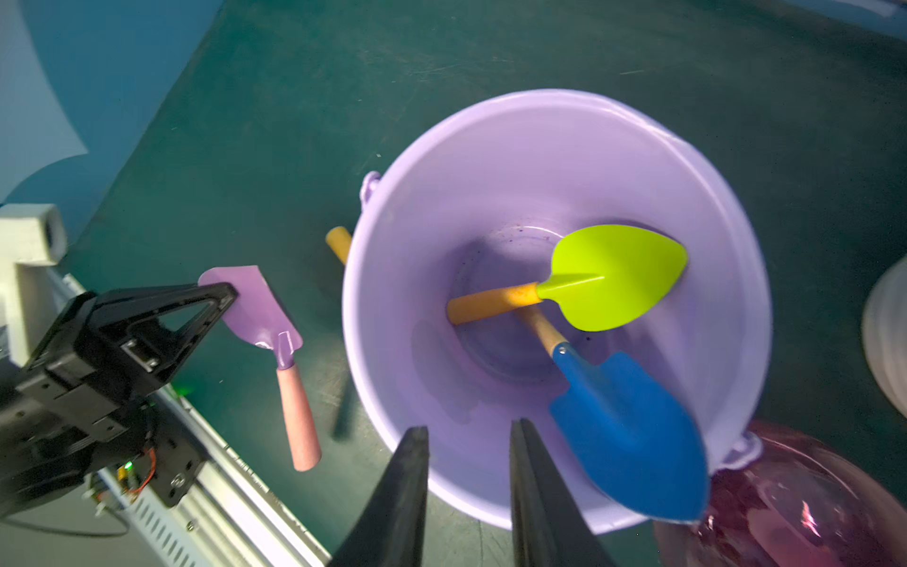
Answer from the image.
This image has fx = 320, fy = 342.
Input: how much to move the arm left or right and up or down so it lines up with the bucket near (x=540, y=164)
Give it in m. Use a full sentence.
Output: The horizontal and vertical correction to target the bucket is 0.059 metres to the right and 0.047 metres up.
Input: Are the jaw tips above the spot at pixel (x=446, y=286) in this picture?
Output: No.
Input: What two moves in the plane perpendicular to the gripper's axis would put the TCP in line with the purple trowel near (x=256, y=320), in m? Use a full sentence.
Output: Move the gripper 0.171 metres to the left and 0.072 metres down.
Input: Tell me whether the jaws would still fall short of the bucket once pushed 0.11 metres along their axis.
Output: Yes.
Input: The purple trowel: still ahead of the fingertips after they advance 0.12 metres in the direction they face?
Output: Yes.
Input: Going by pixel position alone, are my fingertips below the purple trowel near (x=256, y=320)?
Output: Yes.
